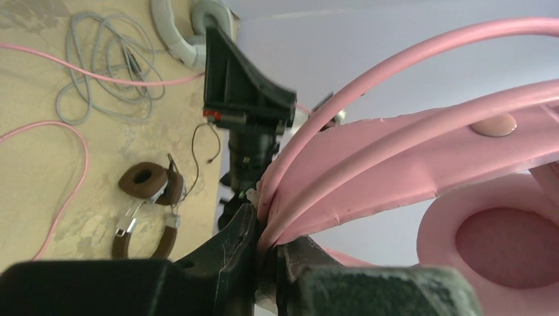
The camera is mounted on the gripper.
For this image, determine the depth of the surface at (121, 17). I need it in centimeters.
49.4 cm.
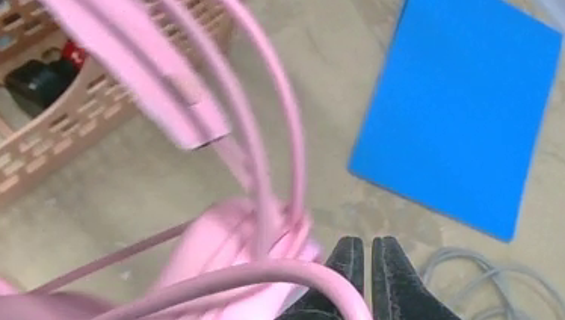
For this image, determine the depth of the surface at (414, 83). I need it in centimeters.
56.9 cm.
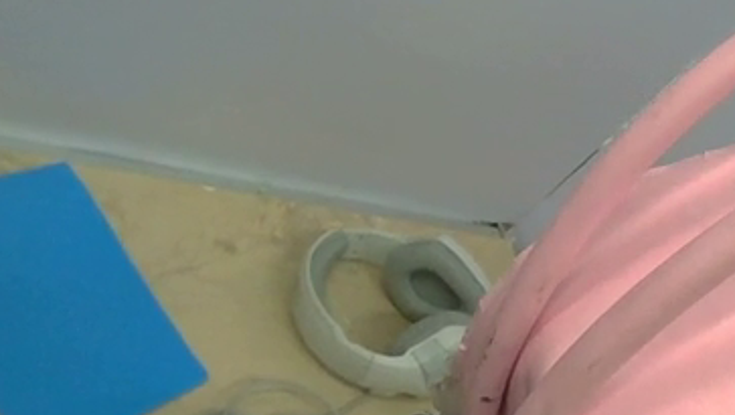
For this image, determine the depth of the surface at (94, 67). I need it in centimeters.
79.0 cm.
